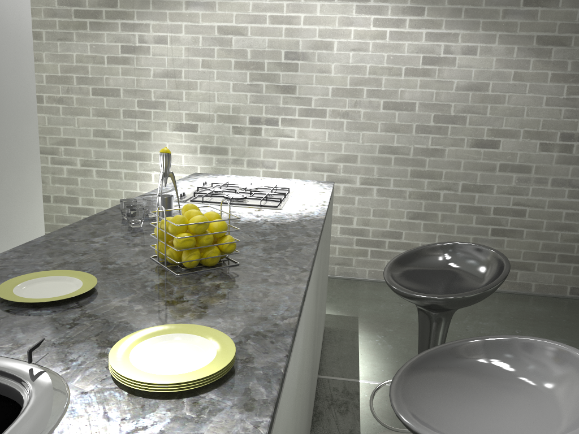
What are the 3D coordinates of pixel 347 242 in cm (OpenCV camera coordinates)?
(49, 22, 424)

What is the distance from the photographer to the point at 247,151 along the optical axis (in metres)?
4.18

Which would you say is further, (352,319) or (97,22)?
(97,22)

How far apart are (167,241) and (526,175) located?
3362mm

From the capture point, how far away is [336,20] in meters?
3.87

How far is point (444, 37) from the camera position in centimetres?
380

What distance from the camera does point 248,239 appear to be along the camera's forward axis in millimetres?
1729

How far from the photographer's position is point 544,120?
384 cm

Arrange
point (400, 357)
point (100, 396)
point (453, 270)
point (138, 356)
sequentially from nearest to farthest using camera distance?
point (100, 396)
point (138, 356)
point (453, 270)
point (400, 357)

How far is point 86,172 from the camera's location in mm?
4398

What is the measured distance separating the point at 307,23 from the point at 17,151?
2277 mm

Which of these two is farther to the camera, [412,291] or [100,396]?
[412,291]

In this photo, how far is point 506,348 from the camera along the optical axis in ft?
4.14

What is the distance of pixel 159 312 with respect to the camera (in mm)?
1104

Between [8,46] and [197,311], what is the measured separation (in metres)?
2.54

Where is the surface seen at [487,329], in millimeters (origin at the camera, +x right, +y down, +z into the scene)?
(1354, 769, 3435)

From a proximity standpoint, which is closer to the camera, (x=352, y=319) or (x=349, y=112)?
(x=352, y=319)

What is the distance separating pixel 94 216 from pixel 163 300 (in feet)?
3.06

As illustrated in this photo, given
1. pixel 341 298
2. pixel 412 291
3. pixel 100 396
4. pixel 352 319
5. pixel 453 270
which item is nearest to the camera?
pixel 100 396

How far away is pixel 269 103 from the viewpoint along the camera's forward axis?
13.4 feet

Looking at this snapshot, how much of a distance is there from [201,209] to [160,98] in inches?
91.9

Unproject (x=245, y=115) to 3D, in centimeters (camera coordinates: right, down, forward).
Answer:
(-36, -83, 412)

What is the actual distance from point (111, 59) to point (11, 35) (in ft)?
4.28
